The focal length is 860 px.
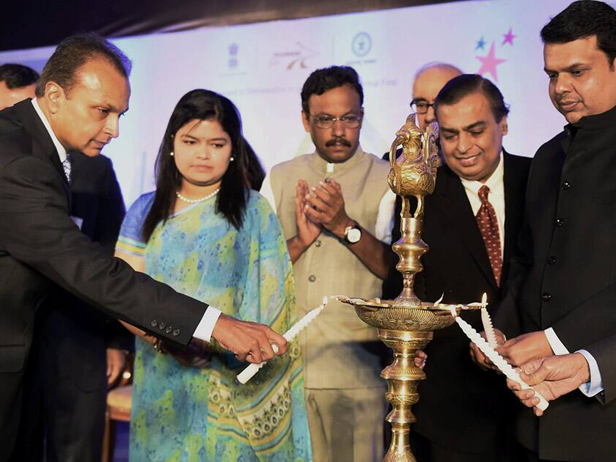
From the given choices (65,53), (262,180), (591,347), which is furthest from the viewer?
(262,180)

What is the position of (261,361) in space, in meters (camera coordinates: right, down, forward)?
(-0.14, 0.39, 2.54)

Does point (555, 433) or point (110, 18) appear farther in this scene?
point (110, 18)

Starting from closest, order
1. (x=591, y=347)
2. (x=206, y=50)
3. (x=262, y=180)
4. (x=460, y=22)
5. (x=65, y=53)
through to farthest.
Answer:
1. (x=591, y=347)
2. (x=65, y=53)
3. (x=262, y=180)
4. (x=460, y=22)
5. (x=206, y=50)

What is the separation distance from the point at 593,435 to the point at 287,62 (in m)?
3.57

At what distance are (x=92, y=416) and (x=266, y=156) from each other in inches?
93.2

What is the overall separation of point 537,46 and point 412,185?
283cm

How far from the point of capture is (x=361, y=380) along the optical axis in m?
3.51

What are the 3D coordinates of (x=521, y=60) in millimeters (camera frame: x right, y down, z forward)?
(1151, -921, 4650)

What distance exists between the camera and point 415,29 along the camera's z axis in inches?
196

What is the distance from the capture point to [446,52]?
486 centimetres

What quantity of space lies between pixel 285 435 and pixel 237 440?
18 cm

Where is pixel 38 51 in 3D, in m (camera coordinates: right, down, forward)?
(-1.95, -1.29, 6.16)

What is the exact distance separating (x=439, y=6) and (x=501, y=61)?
50 centimetres

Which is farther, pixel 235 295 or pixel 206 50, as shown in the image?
pixel 206 50

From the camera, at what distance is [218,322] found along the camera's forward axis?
2.61 metres

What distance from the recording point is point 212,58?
5.67 m

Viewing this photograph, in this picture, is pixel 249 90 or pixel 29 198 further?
pixel 249 90

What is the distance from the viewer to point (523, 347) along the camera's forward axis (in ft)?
7.67

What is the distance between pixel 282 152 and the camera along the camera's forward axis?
547 cm

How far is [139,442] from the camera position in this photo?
3138mm

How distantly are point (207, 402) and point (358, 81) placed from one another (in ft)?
5.08

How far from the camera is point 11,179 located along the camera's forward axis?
8.52ft
